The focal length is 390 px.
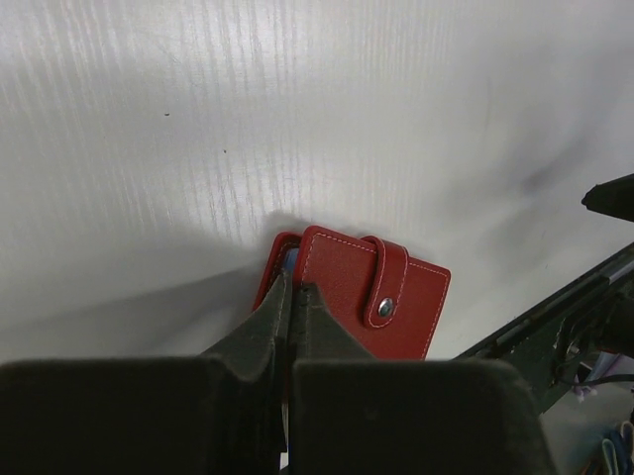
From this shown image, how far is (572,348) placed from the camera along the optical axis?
40.0cm

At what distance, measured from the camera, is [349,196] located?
0.174m

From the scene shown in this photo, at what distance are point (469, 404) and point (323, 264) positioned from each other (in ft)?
0.411

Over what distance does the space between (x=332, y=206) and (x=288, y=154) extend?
0.032m

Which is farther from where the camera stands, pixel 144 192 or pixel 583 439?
pixel 583 439

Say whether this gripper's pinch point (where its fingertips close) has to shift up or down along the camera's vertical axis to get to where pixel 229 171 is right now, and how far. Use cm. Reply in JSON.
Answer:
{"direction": "up", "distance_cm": 4.4}

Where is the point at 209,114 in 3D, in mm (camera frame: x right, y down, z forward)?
(-37, -43, 128)

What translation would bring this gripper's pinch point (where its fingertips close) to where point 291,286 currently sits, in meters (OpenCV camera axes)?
(-0.003, -0.003, -0.013)

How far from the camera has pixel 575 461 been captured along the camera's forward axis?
1.889ft

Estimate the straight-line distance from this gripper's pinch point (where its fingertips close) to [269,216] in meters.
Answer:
0.032

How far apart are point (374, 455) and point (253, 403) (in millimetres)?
22

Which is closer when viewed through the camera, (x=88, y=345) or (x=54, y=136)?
(x=54, y=136)

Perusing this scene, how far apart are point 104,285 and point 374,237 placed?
0.107 metres

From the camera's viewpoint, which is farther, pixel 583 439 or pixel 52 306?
pixel 583 439

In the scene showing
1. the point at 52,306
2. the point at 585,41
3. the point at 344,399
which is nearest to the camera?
the point at 344,399

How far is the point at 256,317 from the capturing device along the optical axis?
4.07 inches

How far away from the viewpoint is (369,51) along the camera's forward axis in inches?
6.27

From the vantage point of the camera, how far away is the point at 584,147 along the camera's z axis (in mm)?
306

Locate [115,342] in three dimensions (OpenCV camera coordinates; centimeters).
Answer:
(-6.9, 3.4, 13.1)

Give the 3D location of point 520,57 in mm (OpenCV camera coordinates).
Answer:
(117, -107, 223)

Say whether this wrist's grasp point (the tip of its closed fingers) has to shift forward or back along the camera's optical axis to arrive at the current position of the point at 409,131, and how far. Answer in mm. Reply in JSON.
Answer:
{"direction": "forward", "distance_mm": 36}

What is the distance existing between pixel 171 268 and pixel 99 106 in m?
0.056

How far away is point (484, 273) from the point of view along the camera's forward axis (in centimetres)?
26.6

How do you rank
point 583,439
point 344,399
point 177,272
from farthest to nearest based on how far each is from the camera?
1. point 583,439
2. point 177,272
3. point 344,399

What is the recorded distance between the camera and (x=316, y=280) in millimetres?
155

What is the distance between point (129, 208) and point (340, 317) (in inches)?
3.66

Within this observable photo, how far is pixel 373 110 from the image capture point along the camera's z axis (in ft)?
0.555
